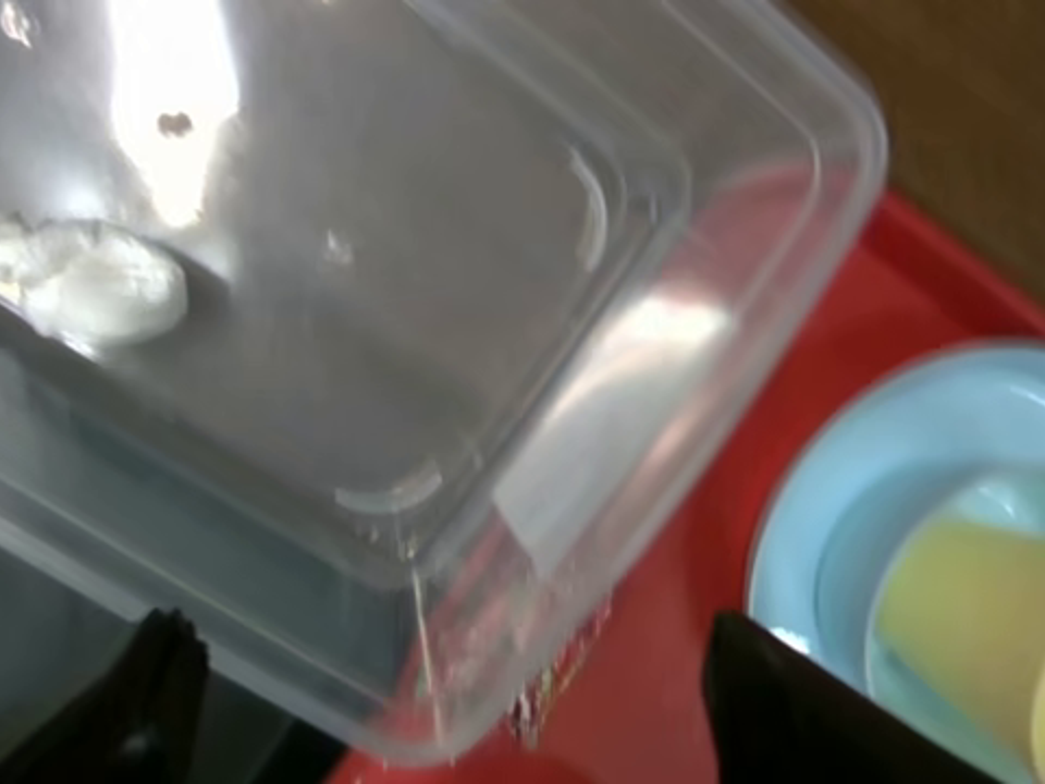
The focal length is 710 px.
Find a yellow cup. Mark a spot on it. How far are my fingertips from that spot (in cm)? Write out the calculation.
Where the fingertips would meet: at (448, 644), depth ~ 9.5 cm
Yellow cup: at (987, 591), depth ~ 21.7 cm
Ahead = object depth - fingertip depth = 21.7 - 9.5 = 12.2 cm
Right of the fingertips ~ 16.6 cm
Down from the fingertips ~ 2.7 cm
Straight-line distance = sqrt(ahead**2 + right**2 + down**2) = sqrt(12.2**2 + 16.6**2 + 2.7**2) = 20.8 cm
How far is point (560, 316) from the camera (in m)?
0.252
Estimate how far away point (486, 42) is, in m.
0.233
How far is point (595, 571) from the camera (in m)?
0.161
